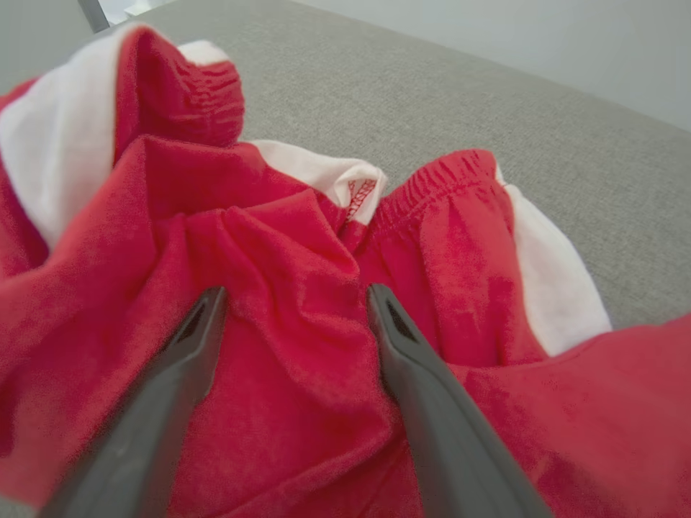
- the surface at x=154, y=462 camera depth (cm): 6
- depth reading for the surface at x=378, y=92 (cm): 24
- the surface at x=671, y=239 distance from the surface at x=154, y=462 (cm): 20
